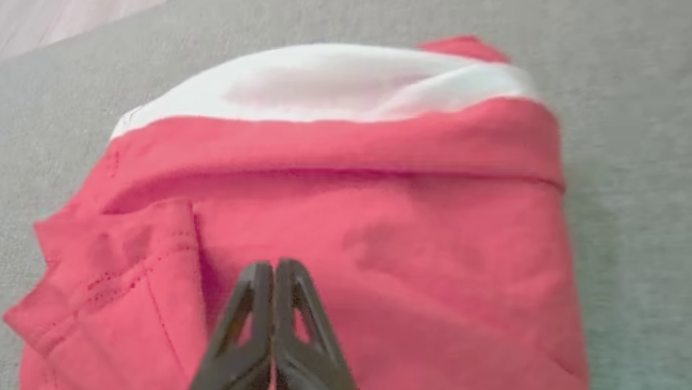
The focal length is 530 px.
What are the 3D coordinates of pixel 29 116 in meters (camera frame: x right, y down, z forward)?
(-0.197, -0.050, 0.306)

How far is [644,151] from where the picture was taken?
6.69 inches

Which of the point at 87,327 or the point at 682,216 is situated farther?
the point at 682,216

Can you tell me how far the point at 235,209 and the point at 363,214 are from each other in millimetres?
38

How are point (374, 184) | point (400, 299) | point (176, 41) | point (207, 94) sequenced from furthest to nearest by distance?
point (176, 41) > point (207, 94) > point (374, 184) > point (400, 299)

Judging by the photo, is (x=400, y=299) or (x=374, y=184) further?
(x=374, y=184)

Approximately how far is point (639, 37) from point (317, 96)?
11.7 centimetres

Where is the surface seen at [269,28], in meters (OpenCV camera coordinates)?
(-0.039, -0.085, 0.271)

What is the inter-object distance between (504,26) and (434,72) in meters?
0.085

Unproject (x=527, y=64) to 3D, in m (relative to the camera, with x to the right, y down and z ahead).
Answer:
(0.064, -0.046, 0.203)

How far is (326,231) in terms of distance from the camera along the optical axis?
0.433 feet

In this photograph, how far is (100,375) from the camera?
4.97 inches

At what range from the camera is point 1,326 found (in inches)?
8.06

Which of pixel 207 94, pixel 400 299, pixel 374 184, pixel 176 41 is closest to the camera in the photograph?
pixel 400 299

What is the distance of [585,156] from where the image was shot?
0.174 meters

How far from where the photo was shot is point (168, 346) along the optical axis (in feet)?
0.385

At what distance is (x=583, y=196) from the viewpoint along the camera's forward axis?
0.166m

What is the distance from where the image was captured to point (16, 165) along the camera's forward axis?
0.274 m

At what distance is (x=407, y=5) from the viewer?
0.247m

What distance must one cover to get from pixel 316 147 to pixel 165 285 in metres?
0.054

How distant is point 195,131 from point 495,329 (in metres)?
0.106

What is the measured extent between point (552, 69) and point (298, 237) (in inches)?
4.64

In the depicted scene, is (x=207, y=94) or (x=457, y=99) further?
(x=207, y=94)
